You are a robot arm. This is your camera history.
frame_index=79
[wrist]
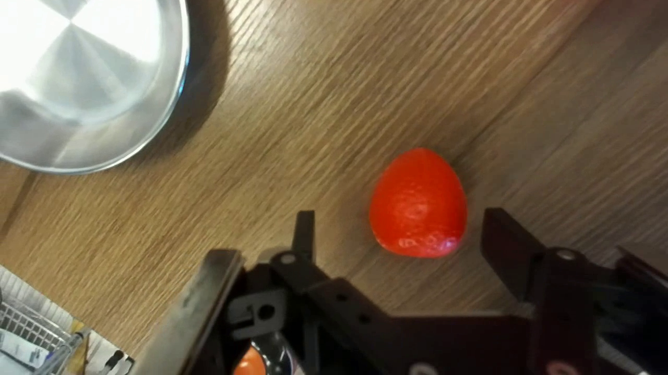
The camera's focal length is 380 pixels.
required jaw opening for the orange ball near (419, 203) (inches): 1.6
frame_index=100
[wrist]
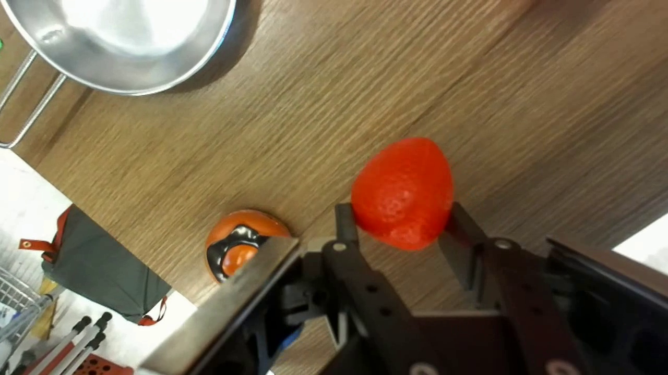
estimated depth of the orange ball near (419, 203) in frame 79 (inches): 6.2
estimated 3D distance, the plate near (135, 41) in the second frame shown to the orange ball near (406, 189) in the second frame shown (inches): 7.6
